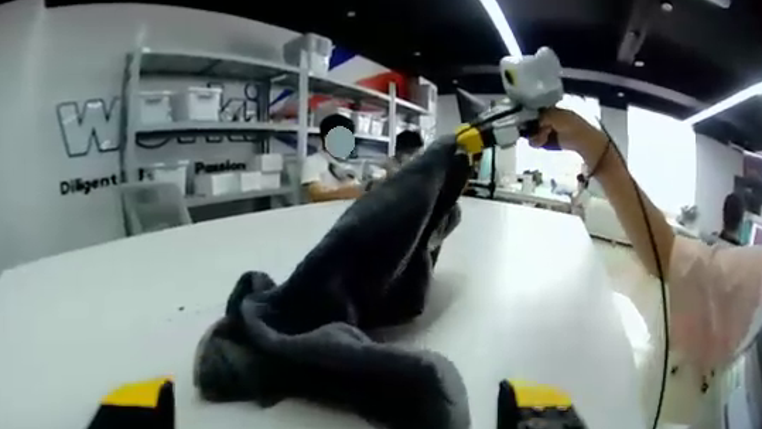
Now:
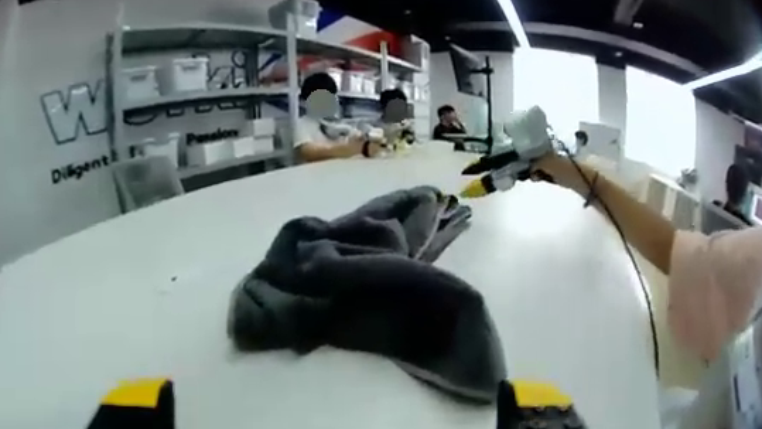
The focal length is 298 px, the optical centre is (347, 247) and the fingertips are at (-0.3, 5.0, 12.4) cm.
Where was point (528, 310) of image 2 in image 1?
[518, 351]
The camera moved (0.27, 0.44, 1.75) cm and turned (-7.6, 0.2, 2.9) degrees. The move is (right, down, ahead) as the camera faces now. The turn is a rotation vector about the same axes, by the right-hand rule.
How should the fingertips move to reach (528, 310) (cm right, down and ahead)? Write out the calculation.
Match in image 1: (518, 351)
Lens distortion: too large to triangulate
Estimated depth ~ 28.5 cm
Right of the camera ~ 20.3 cm
Down from the camera ~ 7.1 cm
From the fingertips = (right, down, depth) - fingertips = (20.3, 7.1, 28.5) - (-0.3, 5.0, 12.4) = (20.6, 2.1, 16.1) cm
Is that point where the fingertips would close? no
